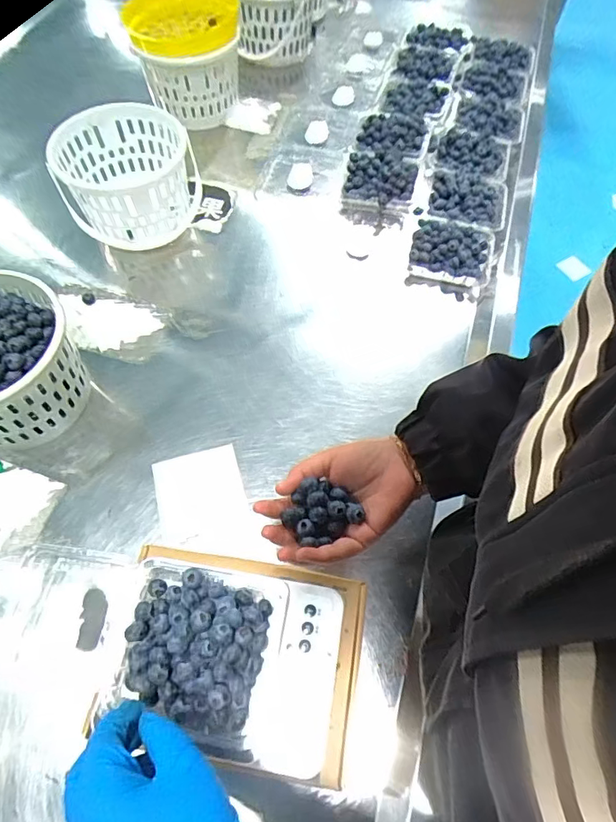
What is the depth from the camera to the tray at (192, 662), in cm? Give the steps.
Edges: (253, 581), (214, 755)
Physical size across the view ≈ 14.3 cm
Apparent size = √((253 − 214)² + (755 − 581)²) = 178 px
Focal length ≈ 480 px
Distance from the camera = focal length × physical size ÷ apparent size = 480 × 14.3 ÷ 178 = 38.6 cm
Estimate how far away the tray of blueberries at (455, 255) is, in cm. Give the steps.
Edges: (410, 248), (488, 269)
Physical size across the view ≈ 11.4 cm
Apparent size = √((488 − 410)² + (269 − 248)²) = 81 px
Distance from the camera = focal length × physical size ÷ apparent size = 480 × 11.4 ÷ 81 = 67.6 cm
